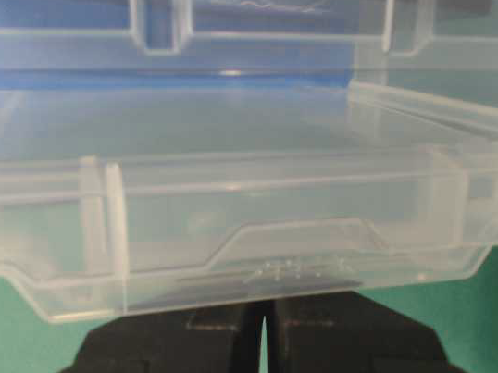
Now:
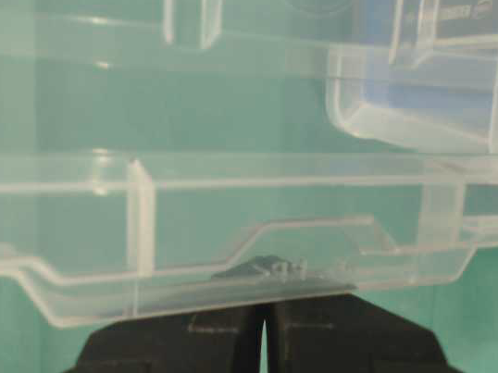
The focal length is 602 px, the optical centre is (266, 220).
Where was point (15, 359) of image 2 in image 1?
out of view
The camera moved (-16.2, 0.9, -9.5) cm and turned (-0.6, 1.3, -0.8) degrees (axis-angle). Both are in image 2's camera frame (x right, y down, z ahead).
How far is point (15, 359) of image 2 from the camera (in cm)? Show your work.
In image 1: out of view, so can't triangulate
Depth by eye ≈ 35.2 cm
